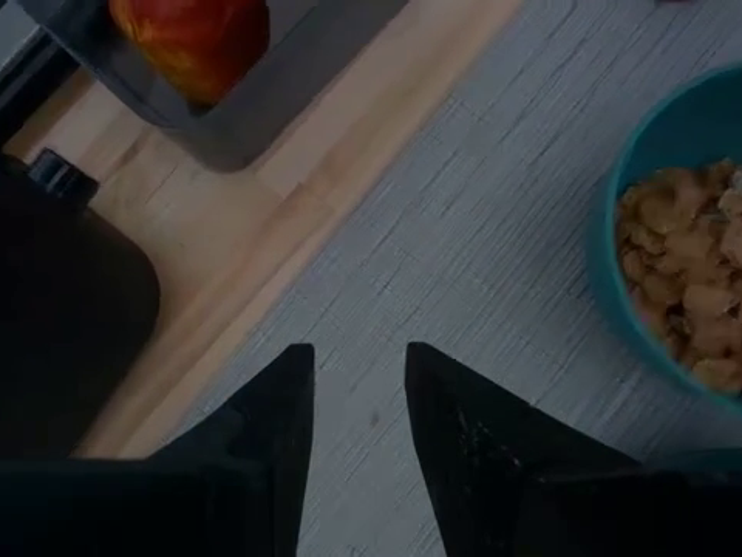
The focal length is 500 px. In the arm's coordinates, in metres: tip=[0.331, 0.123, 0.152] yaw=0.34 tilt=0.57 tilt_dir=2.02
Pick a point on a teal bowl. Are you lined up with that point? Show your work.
Teal bowl: pixel (738, 115)
Where the gripper would land: (364, 382)
Offset right in the image ≈ 0.168 m
Offset up in the image ≈ 0.115 m
Image right, in the arm's axes = (cos(yaw), sin(yaw)) = (cos(0.34), sin(0.34)) = (0.943, 0.333)
Image up, in the arm's axes = (-sin(yaw), cos(yaw)) = (-0.333, 0.943)
Move = offset right × image right + offset up × image up = 0.168 × (0.943, 0.333) + 0.115 × (-0.333, 0.943) = (0.120, 0.164) m
New position = tip + move = (0.331, 0.123) + (0.120, 0.164) = (0.451, 0.287) m
Length of the move = √(0.120² + 0.164²) = 0.203 m
Lined up (within 0.02 m)? 0.203 ≥ 0.02, so no
